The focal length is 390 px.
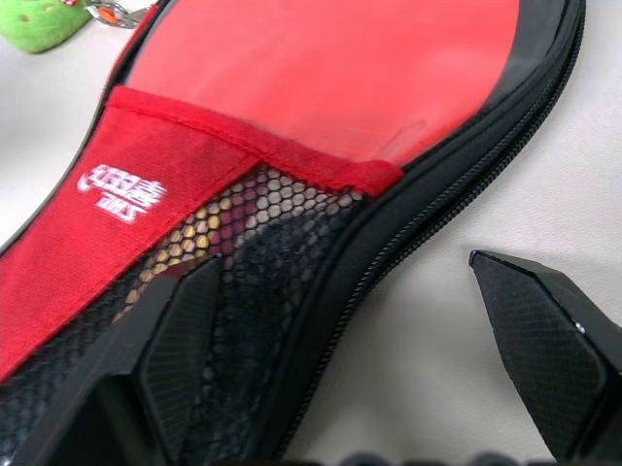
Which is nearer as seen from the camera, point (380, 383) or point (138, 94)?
point (380, 383)

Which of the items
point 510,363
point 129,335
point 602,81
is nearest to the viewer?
point 129,335

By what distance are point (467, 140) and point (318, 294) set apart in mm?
57

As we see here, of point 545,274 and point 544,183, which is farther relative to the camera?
point 544,183

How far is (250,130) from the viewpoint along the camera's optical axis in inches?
4.67

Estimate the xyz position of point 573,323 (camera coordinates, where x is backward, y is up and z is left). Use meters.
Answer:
(-0.065, -0.015, -0.046)

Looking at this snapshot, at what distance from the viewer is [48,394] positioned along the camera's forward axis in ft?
0.32

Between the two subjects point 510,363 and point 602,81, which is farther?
point 602,81

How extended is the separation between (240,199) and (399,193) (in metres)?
0.04

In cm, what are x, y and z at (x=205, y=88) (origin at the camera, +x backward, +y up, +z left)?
(-14.0, 5.4, 3.8)

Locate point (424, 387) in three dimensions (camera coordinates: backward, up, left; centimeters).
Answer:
(-9.9, -4.0, -3.0)

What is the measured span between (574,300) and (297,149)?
0.08 m

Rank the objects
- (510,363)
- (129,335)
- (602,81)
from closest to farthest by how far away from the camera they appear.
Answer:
(129,335), (510,363), (602,81)

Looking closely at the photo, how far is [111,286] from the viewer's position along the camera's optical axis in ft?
0.37

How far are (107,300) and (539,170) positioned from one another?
13.5cm

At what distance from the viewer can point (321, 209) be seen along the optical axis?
0.332 ft

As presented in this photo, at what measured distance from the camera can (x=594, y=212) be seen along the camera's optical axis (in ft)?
0.35

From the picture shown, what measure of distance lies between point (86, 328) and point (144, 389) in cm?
6.0

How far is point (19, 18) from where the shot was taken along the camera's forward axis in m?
0.23

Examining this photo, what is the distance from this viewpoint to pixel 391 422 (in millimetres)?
98

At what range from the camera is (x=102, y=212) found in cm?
12.3

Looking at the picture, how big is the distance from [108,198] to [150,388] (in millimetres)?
84

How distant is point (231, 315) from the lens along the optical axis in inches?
3.83
